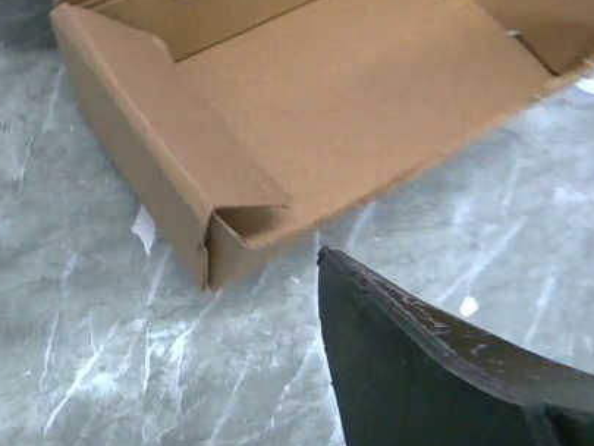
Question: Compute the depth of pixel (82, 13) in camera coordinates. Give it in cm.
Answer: In this image, the depth of pixel (82, 13) is roughly 18.5 centimetres.

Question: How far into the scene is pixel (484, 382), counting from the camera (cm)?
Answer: The distance from the camera to pixel (484, 382) is 8.0 centimetres.

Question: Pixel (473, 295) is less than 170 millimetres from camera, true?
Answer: No.

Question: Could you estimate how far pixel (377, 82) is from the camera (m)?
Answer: The estimated depth of pixel (377, 82) from the camera is 0.271 metres.

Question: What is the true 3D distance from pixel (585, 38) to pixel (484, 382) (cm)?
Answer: The direct distance between pixel (585, 38) and pixel (484, 382) works out to 22.2 centimetres.

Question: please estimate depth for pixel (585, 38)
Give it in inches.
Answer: The camera sees pixel (585, 38) at a depth of 10.4 inches.

